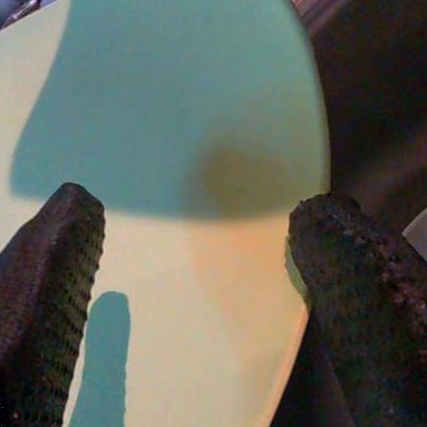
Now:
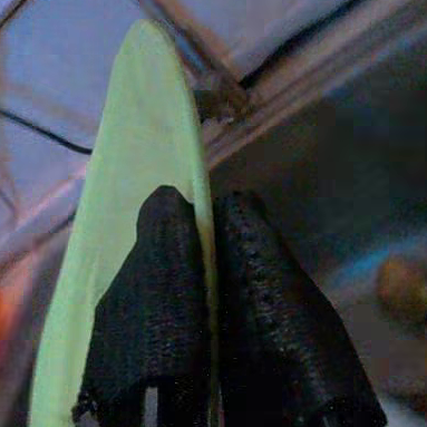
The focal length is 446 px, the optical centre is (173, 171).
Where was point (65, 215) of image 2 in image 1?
hidden
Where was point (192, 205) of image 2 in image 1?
on the gripper
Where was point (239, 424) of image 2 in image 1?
on the gripper
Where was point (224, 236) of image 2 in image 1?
on the gripper
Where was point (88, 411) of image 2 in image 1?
on the gripper
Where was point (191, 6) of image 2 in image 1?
out of view
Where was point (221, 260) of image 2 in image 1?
on the gripper
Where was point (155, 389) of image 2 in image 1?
on the gripper
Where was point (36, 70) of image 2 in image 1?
out of view
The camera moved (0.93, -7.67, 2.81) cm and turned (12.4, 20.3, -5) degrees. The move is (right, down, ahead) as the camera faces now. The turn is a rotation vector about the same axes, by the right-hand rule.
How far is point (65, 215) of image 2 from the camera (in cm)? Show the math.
In image 1: hidden, so can't triangulate
Depth by eye ≈ 47.0 cm
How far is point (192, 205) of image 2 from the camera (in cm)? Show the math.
In image 1: it moves with the camera, so can't triangulate
Depth by eye ≈ 8.6 cm
